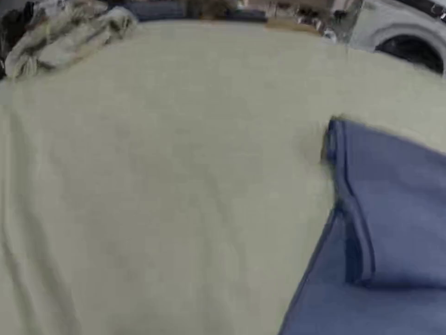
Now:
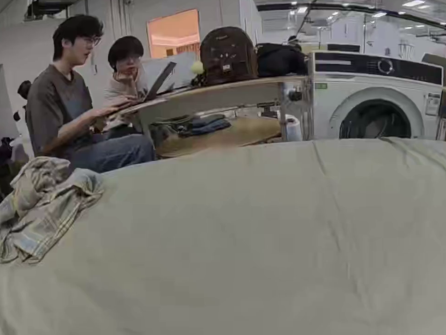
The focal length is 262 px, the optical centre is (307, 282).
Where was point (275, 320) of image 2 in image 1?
[271, 108]
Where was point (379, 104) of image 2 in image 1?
[420, 44]
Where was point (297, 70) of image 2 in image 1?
out of view
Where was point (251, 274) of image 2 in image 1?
[260, 83]
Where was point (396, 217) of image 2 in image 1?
[401, 99]
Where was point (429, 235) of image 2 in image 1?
[425, 119]
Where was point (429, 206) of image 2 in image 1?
[433, 108]
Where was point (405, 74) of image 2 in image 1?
out of view
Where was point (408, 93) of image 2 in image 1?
out of view
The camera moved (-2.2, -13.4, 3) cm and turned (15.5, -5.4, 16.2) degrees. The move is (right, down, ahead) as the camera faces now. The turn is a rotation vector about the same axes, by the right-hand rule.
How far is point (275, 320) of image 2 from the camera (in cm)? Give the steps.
In image 1: (271, 108)
Lens distortion: too large to triangulate
Depth by eye ≈ 24.8 cm
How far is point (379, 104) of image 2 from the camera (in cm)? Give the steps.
In image 1: (420, 44)
Lens distortion: too large to triangulate
Depth by eye ≈ 94.2 cm
